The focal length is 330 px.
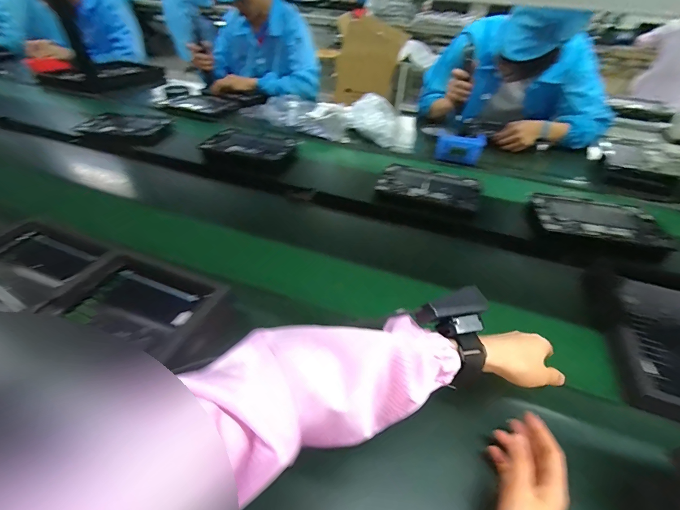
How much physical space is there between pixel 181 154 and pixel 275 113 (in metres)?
0.41

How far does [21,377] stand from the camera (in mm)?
437

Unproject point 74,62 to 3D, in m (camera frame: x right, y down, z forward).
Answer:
(-1.193, -0.867, 1.475)

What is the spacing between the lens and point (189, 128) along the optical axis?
3.784ft

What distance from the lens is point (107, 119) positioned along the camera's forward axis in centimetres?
115.6

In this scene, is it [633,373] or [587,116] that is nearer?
[633,373]

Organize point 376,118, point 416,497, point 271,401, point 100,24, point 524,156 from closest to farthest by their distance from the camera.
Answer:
point 271,401 → point 416,497 → point 376,118 → point 524,156 → point 100,24

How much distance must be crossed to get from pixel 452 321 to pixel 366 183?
899 millimetres

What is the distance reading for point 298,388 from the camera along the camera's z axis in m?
0.25

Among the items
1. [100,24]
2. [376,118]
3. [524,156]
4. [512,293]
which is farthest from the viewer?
[100,24]

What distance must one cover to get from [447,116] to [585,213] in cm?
65.6

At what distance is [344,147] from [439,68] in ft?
1.52

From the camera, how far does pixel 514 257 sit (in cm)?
75.4

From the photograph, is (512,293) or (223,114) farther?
(223,114)

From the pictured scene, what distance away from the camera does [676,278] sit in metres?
0.62

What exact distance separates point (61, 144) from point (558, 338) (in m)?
1.43

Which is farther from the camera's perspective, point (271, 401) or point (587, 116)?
point (587, 116)

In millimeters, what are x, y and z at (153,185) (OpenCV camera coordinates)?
(-571, -212, 1007)

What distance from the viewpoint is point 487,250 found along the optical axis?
31.62 inches

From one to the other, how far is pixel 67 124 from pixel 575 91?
1.80 metres

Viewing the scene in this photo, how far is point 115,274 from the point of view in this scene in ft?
1.69

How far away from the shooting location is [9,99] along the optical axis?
1.41 meters

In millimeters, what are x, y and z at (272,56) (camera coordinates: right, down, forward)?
(-301, -891, 1470)
